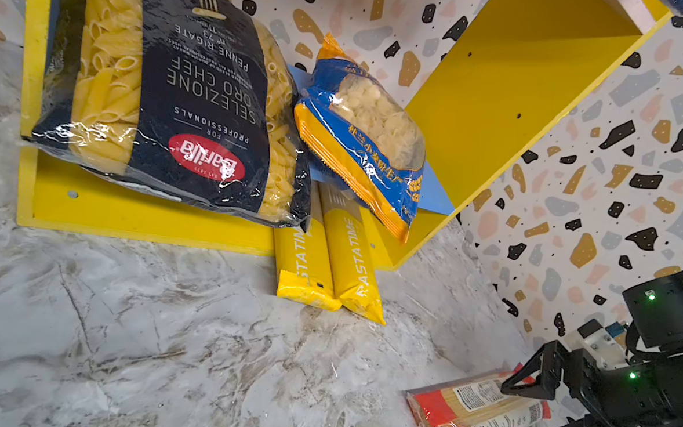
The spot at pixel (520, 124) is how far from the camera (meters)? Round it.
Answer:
0.53 meters
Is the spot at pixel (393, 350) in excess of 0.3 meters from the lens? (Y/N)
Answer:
Y
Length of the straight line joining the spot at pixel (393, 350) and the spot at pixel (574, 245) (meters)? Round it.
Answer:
0.49 meters
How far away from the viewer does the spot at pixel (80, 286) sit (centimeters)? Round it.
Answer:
34 centimeters
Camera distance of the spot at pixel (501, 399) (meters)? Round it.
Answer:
0.54 meters
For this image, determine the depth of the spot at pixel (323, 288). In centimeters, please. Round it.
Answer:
48 centimeters
